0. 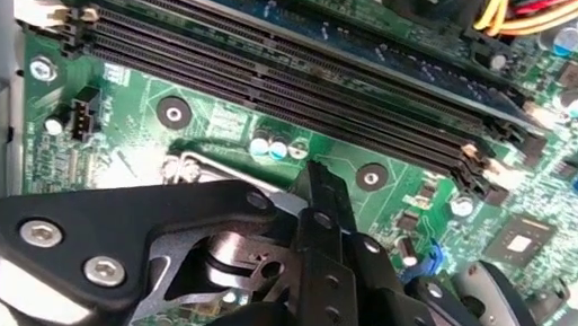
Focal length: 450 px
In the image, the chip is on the right.
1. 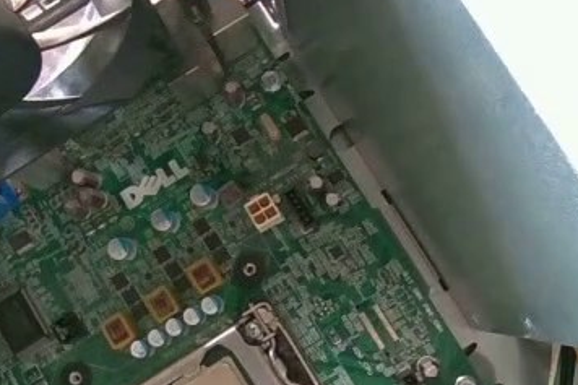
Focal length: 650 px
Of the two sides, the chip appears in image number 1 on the left.
